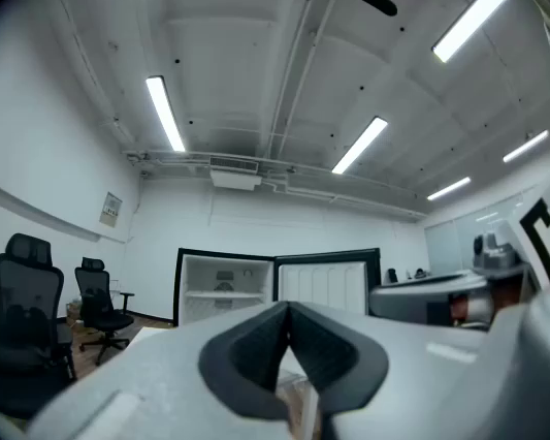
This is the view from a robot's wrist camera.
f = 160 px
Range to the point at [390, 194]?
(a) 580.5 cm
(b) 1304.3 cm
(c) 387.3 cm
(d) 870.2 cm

(c) 387.3 cm

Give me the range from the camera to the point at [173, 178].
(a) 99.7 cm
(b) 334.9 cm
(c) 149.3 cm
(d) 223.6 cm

(b) 334.9 cm

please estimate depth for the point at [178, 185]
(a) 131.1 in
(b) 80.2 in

(a) 131.1 in

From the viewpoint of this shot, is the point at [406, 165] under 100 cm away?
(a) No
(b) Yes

(a) No

